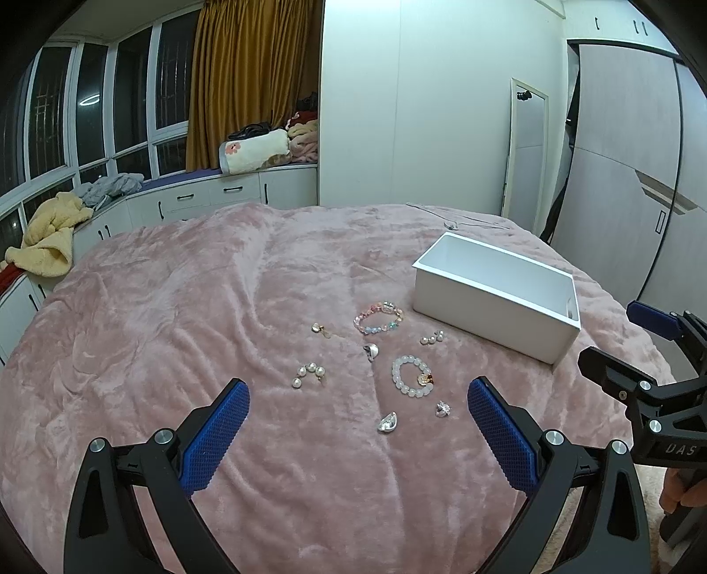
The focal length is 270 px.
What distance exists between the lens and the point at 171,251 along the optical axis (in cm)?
57.7

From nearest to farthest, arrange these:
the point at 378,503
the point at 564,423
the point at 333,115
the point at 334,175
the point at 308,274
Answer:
the point at 378,503, the point at 564,423, the point at 308,274, the point at 333,115, the point at 334,175

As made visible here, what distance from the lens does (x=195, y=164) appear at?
1.713m

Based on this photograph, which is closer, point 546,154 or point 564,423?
point 564,423

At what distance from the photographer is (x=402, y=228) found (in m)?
0.744

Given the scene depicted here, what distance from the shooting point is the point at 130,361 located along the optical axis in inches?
12.52

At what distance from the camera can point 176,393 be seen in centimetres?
26.0

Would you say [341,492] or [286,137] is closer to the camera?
[341,492]

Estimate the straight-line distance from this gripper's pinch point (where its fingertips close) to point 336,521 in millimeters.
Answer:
182

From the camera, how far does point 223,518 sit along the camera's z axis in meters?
0.179

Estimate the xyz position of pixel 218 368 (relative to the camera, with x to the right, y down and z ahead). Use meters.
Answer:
(-0.178, 0.083, 0.313)

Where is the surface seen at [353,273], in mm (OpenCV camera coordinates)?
(-6, -64, 557)

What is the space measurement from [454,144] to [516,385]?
1.465m

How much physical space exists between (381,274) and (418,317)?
0.137 metres

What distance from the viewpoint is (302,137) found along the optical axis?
1427 mm

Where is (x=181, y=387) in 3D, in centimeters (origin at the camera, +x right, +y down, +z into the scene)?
(-21.3, 10.1, 27.1)

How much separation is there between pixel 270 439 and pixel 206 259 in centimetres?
38.0

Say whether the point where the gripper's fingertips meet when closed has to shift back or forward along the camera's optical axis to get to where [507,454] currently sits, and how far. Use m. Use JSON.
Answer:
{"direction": "back", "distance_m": 0.060}

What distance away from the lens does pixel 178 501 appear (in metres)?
0.041

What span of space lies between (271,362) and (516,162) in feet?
6.241

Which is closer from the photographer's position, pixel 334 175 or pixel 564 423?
pixel 564 423

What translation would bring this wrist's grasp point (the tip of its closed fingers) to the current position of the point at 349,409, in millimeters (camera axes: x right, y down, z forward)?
(-8, 88, 170)

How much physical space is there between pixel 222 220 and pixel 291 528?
0.693 meters

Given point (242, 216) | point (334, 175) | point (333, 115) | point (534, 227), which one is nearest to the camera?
point (242, 216)

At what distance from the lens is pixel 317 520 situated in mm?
193

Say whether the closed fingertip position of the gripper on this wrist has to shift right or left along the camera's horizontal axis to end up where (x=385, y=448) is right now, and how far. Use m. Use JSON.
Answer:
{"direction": "right", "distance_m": 0.032}

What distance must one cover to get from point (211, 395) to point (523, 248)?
2.804ft
